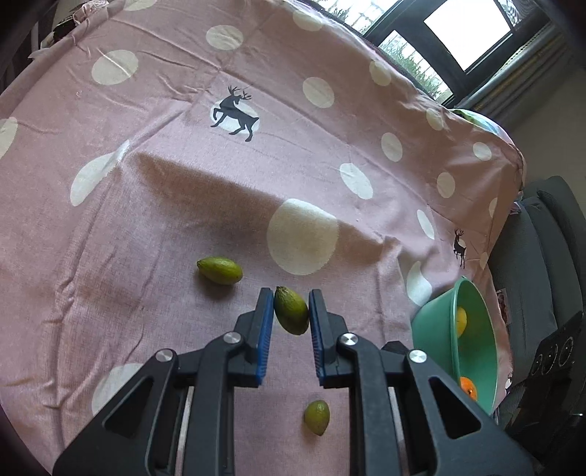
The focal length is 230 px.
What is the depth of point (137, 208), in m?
0.13
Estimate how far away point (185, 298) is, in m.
0.14
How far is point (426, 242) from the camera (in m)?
0.35
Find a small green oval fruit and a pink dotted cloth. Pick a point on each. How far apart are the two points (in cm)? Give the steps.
Small green oval fruit: pixel (291, 310), depth ≈ 11.7 cm
Pink dotted cloth: pixel (183, 176), depth ≈ 14.9 cm
Gap across the image ≈ 11.8 cm
Depth gap = 14.9 − 11.7 = 3.2 cm
Distance = √(gap across the image² + depth gap²) = √(11.8² + 3.2²) = 12.2 cm
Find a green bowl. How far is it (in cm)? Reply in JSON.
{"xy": [436, 319], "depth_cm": 19.0}
